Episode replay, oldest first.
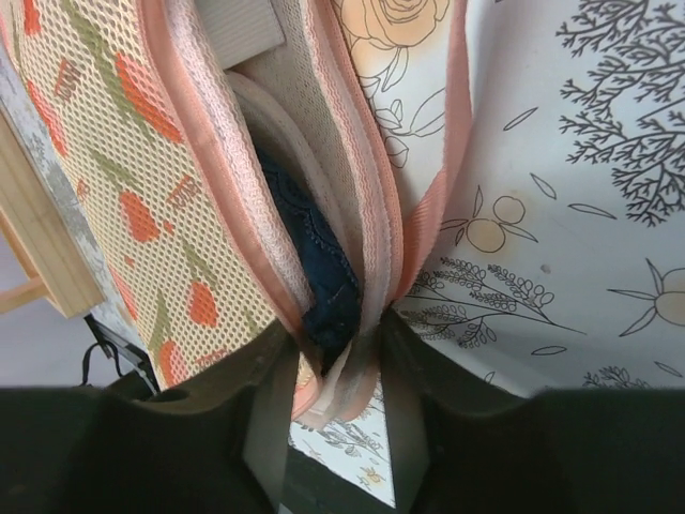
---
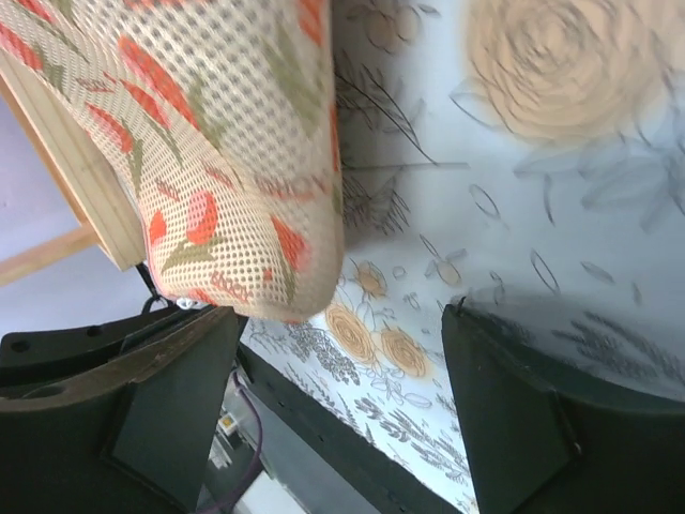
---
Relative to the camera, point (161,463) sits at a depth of 0.090 metres.
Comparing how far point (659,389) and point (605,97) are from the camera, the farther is point (659,389).
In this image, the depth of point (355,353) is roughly 0.234 metres.
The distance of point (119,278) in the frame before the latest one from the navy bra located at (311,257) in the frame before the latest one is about 0.122 metres.
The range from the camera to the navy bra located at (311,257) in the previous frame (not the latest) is 0.129 metres.
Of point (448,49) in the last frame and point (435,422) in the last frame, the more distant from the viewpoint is point (435,422) in the last frame.
